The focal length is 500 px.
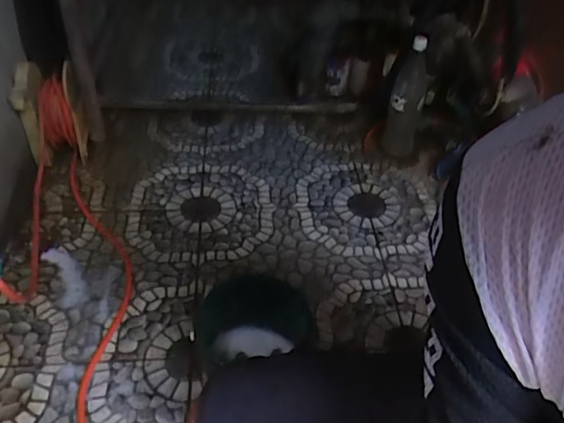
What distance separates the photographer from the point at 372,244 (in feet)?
3.64

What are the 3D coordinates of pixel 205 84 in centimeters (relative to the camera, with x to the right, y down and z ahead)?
(-23.8, -39.6, 156.7)

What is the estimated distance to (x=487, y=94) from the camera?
1.22 meters

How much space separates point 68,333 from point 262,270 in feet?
1.27

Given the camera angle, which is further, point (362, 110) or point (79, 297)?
point (362, 110)

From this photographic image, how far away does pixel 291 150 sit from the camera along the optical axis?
1365 mm

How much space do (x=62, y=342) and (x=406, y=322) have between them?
64.1 cm

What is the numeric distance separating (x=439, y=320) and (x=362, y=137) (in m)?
1.14

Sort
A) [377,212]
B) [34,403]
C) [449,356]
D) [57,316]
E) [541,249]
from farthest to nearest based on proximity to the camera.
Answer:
[377,212] → [57,316] → [34,403] → [449,356] → [541,249]

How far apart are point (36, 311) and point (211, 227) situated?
0.39 meters

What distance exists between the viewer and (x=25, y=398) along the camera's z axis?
2.719 feet

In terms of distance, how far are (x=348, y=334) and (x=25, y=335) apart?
1.956 feet

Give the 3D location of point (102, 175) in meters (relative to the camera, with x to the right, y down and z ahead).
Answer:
(-0.446, -0.090, 1.245)

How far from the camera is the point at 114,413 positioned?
0.82 meters

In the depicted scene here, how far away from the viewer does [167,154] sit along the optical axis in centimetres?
134.3

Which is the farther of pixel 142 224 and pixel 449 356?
pixel 142 224

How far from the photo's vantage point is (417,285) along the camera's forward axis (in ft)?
3.37

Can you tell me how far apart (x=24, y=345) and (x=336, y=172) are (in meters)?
0.80

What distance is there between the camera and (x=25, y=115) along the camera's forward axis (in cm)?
116.1

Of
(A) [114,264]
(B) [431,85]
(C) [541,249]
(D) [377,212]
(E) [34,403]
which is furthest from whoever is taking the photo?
(B) [431,85]

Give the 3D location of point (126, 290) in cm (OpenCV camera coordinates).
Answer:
(-31.1, 15.8, 100.5)

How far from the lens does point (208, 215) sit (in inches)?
46.28

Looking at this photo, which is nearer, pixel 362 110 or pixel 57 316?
pixel 57 316
